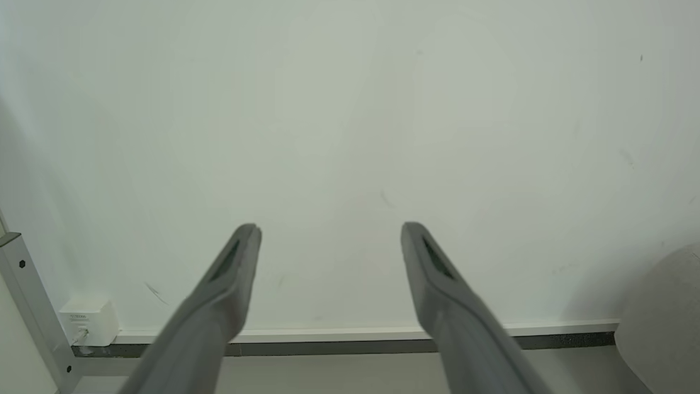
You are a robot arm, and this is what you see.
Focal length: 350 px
**How far from the camera would you say the spot at [574, 390] is?**
About 68.5 centimeters

**Tell me how far into the scene the spot at [608, 276] sits, measured from the camera.**
About 73.0 centimeters

**Estimate the distance from the camera to the spot at [616, 372].**
About 72.5 centimeters

**From this vantage point, how far off is the spot at [440, 203]?**
About 64.5 centimeters

**Along the viewing direction, how far away is the spot at [275, 310]?**
About 71.3 centimeters

**Distance of the spot at [613, 24] from the lens?**
About 55.3 centimeters

**the depth at the spot at [626, 217]?**
About 68.0 centimeters

